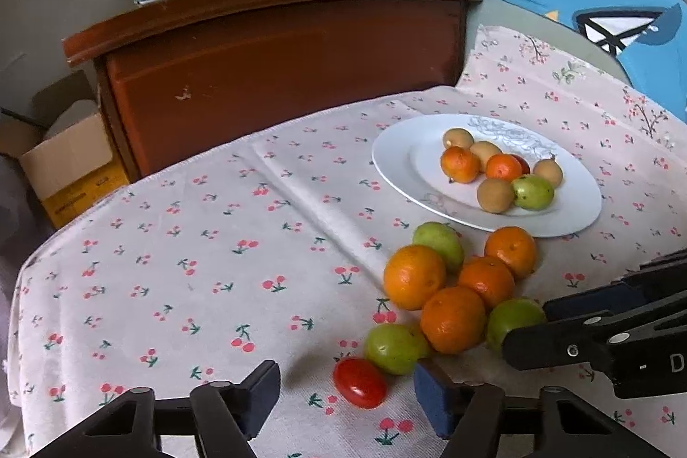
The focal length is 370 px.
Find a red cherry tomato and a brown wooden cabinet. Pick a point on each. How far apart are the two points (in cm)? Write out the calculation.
Red cherry tomato: pixel (359, 382), depth ≈ 15.7 cm
Brown wooden cabinet: pixel (276, 67), depth ≈ 32.3 cm
Offset across the image ≈ 27.2 cm
Depth offset = 32.3 - 15.7 = 16.6 cm
Straight-line distance = √(offset across the image² + depth offset²) = √(27.2² + 16.6²) = 31.9 cm
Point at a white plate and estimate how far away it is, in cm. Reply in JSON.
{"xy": [570, 224], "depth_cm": 23.3}
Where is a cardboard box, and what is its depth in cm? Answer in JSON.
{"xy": [69, 169], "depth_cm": 34.7}
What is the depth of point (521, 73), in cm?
37.9
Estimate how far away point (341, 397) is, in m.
0.165
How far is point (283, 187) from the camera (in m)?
0.292
